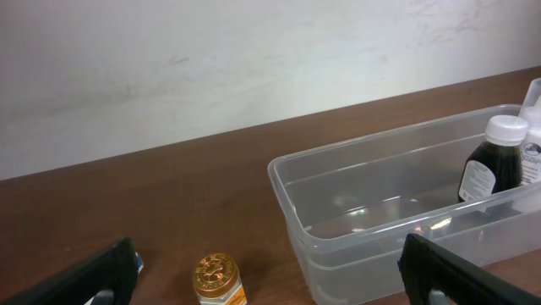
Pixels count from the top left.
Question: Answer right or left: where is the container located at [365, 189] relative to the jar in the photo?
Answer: right

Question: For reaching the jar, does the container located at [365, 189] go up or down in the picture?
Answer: down

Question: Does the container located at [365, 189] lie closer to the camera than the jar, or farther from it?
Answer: farther

